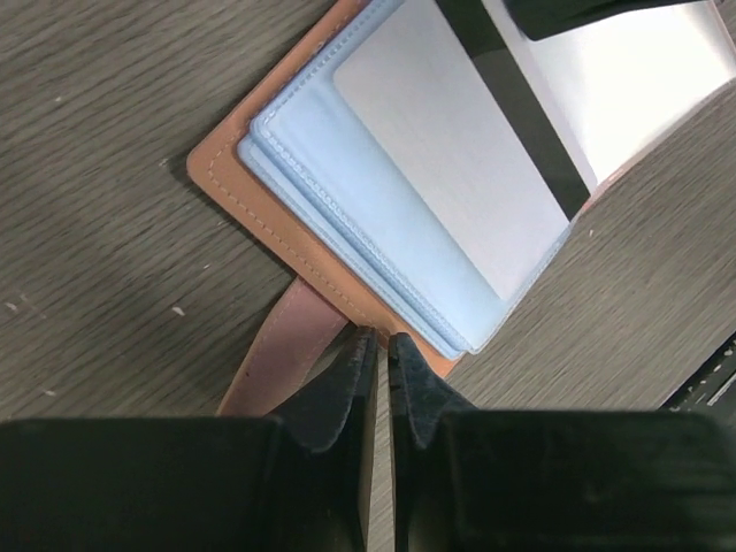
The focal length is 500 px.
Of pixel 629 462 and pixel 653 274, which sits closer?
pixel 629 462

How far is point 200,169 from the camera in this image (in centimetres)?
11.8

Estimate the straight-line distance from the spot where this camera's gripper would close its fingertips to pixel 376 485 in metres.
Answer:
0.057

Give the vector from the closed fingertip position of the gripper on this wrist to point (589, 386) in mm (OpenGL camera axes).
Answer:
(89, -28, -54)

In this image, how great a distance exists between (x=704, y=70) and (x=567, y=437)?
0.612ft

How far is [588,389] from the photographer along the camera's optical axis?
203 mm

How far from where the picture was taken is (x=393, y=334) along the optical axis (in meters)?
0.136

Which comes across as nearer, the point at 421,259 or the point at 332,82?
the point at 332,82

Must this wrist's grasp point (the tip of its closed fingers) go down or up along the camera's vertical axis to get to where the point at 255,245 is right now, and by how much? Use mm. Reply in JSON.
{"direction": "up", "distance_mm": 27}

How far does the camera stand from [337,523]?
0.061 m

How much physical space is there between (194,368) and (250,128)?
0.211ft

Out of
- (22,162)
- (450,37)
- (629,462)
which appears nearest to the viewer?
(629,462)

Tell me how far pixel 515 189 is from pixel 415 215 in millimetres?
34

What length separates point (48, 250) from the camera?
0.114 meters

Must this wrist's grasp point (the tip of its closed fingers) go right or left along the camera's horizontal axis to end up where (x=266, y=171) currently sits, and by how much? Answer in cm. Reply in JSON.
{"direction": "left", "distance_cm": 2.8}

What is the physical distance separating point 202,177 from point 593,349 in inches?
6.40

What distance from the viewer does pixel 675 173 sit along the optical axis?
0.635 ft

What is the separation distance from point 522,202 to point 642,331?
0.344 feet

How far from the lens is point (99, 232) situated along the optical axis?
117 millimetres

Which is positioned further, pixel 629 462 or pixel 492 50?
pixel 492 50

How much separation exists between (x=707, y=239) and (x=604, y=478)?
22.9 centimetres

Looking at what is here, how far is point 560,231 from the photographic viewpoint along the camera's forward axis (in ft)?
0.516

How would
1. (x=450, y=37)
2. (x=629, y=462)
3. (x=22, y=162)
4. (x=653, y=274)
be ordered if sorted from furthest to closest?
(x=653, y=274) → (x=450, y=37) → (x=22, y=162) → (x=629, y=462)

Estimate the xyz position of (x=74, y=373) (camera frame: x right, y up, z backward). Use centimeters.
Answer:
(-7.1, -2.3, -12.2)

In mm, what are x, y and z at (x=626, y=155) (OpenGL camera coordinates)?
(86, 40, -162)

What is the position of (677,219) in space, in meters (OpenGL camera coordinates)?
(0.129, 0.024, -0.201)

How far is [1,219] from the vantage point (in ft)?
0.357
